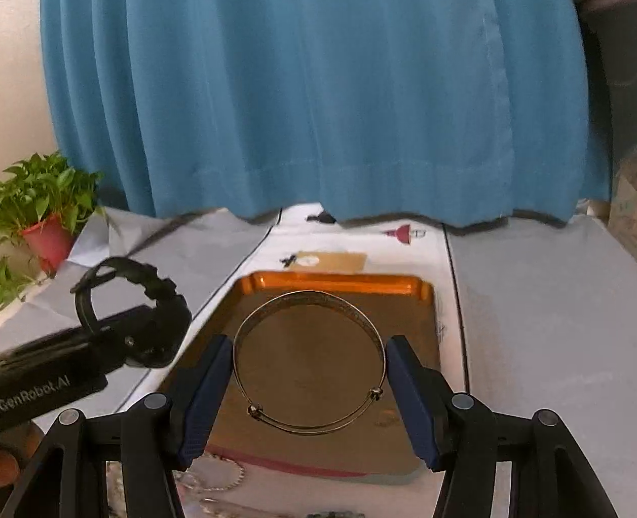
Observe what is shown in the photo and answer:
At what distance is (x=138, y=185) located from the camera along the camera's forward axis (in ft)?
2.127

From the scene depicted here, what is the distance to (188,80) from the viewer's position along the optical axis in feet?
1.806

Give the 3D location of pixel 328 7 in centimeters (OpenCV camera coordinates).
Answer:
(2.0, -38.3, 36.4)

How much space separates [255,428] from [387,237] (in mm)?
374

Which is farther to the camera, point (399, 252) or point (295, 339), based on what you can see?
point (399, 252)

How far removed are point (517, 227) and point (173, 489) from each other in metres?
0.587

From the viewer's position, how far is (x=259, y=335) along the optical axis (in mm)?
134

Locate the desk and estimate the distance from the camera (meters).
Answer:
(560, 319), 0.271 meters

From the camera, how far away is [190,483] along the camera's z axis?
0.589 ft

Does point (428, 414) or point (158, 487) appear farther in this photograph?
point (428, 414)

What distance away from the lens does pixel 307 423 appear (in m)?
0.111

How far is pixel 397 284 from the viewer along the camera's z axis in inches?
14.96

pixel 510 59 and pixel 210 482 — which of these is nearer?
pixel 210 482

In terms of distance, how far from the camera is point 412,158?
1.517 ft

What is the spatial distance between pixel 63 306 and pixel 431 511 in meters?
0.637

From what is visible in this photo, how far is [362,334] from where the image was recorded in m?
0.134

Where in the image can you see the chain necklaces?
[225, 477]

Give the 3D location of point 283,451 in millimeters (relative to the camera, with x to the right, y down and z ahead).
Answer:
(-25, 146, 204)

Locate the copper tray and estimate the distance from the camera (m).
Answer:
[332, 276], 0.404 m

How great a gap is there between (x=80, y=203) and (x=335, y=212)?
1.765ft
